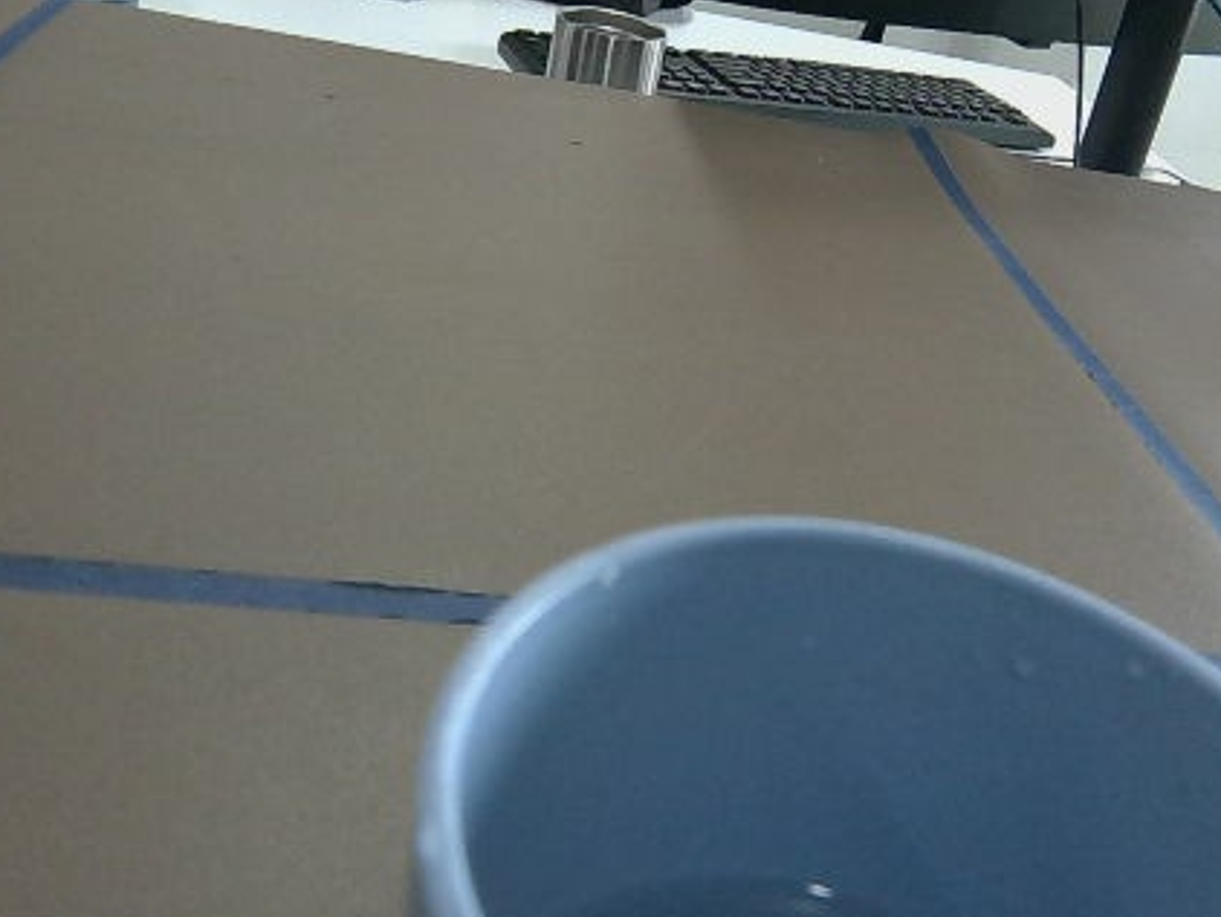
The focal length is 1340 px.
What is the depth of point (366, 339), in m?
0.372
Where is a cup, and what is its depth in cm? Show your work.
Pixel: (597, 47)
Edges: (551, 38), (662, 58)
Size in the image = sqrt((662 - 551)**2 + (58 - 38)**2) = 113 px
Actual size ~ 5.8 cm
Depth = focal length * actual size / size in the image = 1340 * 5.8 / 113 = 68.8 cm
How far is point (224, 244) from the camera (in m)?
0.407
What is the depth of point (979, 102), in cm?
116.8
